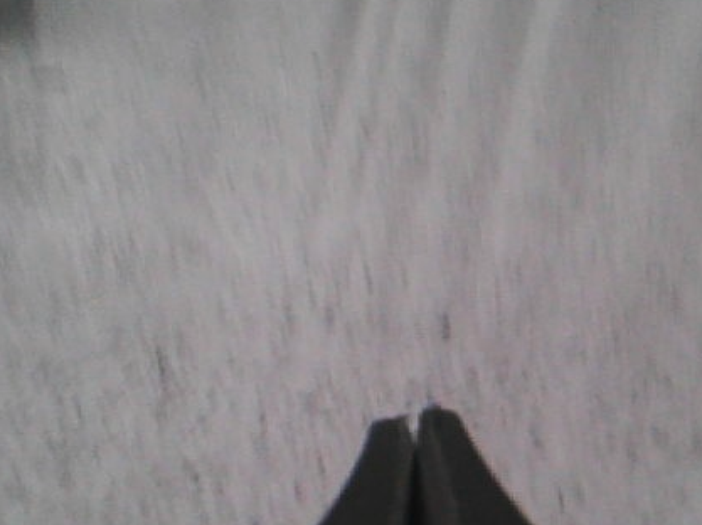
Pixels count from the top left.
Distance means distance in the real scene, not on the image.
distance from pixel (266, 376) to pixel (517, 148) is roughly 150 mm
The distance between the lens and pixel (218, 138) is 287 mm.
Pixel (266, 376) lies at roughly 194 mm from the camera.
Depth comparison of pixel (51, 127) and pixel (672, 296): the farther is pixel (51, 127).
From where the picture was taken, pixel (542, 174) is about 284 mm away.
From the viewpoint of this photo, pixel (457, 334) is 210 mm away.
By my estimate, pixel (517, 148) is 300 mm from the camera.
